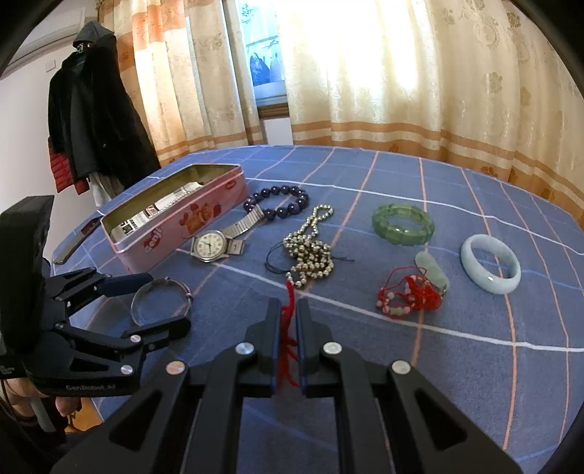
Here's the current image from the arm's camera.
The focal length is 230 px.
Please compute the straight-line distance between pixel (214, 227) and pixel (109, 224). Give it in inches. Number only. 7.8
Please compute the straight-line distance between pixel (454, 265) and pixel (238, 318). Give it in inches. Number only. 7.5
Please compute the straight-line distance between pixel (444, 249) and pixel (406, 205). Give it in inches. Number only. 2.7
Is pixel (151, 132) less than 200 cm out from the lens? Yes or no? Yes.
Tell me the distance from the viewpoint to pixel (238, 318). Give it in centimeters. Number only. 15.7
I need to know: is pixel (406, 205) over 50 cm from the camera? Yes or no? No.
